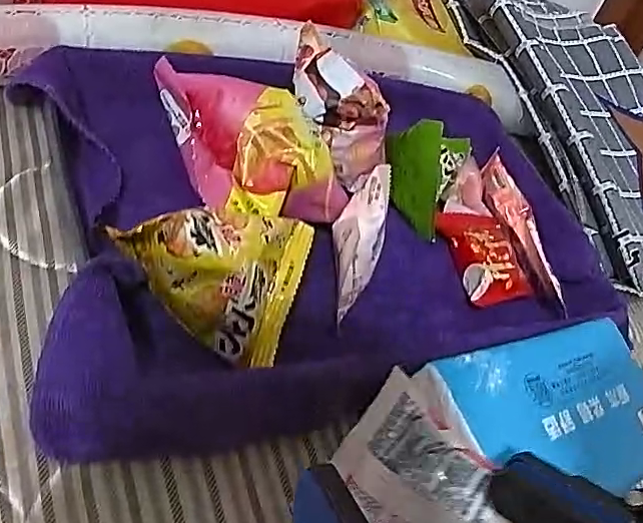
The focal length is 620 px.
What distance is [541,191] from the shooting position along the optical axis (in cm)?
42.4

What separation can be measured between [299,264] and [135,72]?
0.491 ft

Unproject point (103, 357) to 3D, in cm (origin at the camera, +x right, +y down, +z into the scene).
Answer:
(-7.2, 3.2, 19.3)

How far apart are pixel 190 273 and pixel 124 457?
0.239 ft

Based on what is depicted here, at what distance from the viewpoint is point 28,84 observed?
0.29m

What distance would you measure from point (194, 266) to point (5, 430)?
0.307 feet

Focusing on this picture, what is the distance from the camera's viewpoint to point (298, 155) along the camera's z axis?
0.28m

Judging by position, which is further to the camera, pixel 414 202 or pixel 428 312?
pixel 414 202

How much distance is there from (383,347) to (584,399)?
10.2 cm

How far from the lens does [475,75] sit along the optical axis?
0.48 metres

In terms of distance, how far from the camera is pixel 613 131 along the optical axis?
1.851ft

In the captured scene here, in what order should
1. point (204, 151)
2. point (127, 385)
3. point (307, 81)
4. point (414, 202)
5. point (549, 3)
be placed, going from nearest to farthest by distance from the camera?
point (127, 385)
point (204, 151)
point (307, 81)
point (414, 202)
point (549, 3)

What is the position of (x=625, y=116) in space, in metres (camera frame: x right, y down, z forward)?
(0.333, -0.154, 0.588)

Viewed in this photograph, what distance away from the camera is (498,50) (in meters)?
0.53

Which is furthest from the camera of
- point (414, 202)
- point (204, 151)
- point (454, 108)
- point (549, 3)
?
point (549, 3)

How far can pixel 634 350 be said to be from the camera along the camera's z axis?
16.79 inches

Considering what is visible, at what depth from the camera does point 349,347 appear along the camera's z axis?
0.948ft

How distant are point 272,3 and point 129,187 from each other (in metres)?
0.20

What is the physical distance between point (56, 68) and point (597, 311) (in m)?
0.35

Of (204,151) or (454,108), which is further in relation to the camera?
(454,108)

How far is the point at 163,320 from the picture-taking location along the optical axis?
25.2cm

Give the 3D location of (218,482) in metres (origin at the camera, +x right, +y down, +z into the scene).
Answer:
(-0.037, 0.085, 0.224)

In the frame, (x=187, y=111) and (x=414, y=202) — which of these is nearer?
(x=187, y=111)
